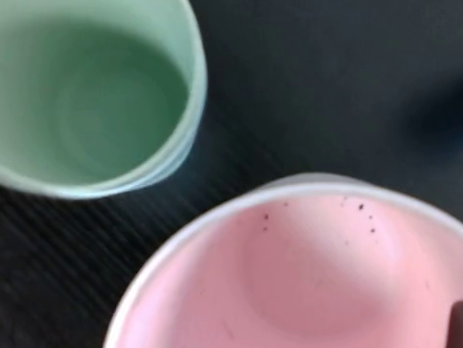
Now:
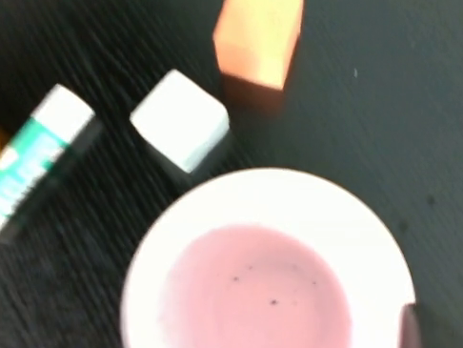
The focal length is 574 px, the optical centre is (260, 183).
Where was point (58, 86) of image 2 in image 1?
out of view
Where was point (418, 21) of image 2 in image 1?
out of view
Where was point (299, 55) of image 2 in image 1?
out of view
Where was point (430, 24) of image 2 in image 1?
out of view
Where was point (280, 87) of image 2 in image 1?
out of view
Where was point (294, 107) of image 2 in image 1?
out of view
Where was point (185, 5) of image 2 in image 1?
out of view
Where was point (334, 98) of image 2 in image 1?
out of view
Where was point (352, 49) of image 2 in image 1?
out of view
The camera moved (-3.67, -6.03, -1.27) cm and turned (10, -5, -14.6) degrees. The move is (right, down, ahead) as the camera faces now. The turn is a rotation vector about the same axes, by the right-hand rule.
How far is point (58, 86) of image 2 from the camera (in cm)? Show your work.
Match in image 1: out of view, so can't triangulate
Estimated depth ≈ 32.2 cm
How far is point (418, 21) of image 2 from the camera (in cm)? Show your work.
Match in image 1: out of view, so can't triangulate
Estimated depth ≈ 33.4 cm
